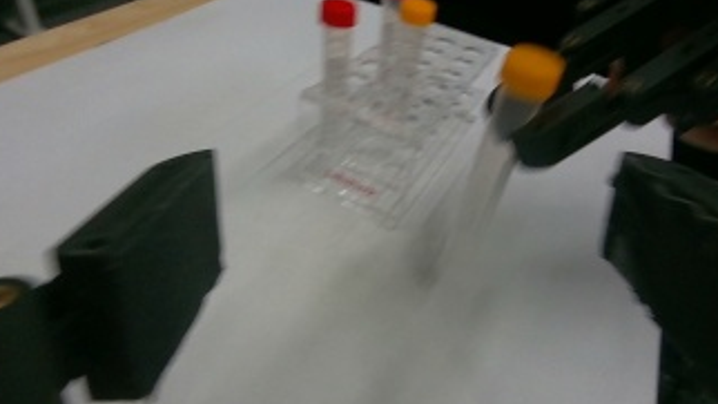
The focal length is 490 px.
Question: How much jaw opening does the orange cap at pixel (534, 65) require in inches?
Answer: 0.8 inches

Question: Estimate the camera's range to the orange cap at pixel (534, 65). Give it in inches.
Answer: 6.8 inches

